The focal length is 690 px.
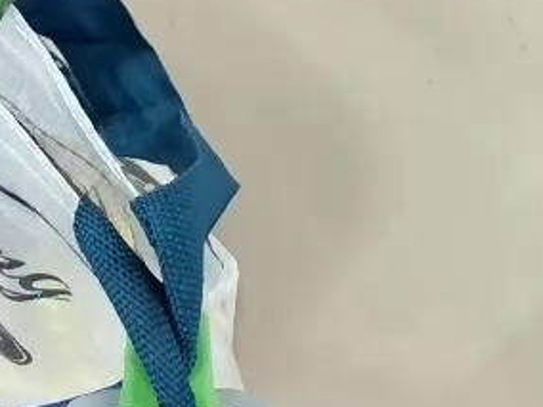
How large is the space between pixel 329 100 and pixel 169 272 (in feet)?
1.144

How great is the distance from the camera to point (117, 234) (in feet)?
0.418

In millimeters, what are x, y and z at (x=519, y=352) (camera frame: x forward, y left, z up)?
(490, -186, -112)

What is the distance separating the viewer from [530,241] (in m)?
0.506

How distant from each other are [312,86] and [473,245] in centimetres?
16.3

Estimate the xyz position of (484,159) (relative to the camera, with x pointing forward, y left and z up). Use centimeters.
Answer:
(50.0, -15.9, 3.0)

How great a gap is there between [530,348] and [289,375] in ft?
0.641

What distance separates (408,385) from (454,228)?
0.113 meters

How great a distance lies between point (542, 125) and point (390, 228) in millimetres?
168

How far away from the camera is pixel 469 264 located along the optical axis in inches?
19.05

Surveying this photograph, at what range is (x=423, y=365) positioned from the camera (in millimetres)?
461

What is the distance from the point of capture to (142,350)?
0.122 m

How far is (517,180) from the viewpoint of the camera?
0.509 metres

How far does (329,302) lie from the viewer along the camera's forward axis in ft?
1.453

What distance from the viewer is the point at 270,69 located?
0.448 m

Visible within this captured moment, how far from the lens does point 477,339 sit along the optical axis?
18.83 inches

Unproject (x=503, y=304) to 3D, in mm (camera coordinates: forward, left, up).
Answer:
(490, -171, -76)

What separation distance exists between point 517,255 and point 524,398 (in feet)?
0.353
